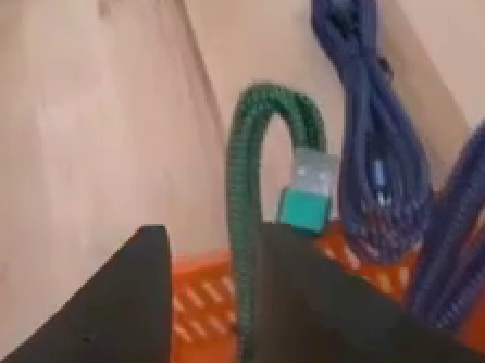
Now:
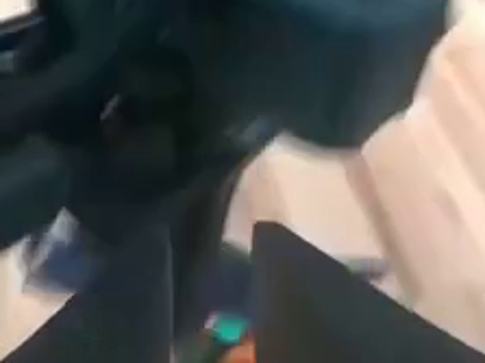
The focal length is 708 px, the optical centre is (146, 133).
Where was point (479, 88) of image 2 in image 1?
out of view
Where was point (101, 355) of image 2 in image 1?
on the gripper
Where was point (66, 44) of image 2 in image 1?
moved
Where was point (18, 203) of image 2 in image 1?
moved
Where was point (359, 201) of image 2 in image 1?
out of view
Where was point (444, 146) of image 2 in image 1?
out of view
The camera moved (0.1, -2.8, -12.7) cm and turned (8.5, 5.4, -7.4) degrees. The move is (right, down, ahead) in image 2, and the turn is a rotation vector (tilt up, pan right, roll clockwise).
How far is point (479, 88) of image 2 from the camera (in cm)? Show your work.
In image 1: out of view, so can't triangulate
Depth ≈ 46.6 cm
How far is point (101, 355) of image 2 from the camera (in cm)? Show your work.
In image 1: it moves with the camera, so can't triangulate
Depth ≈ 6.4 cm
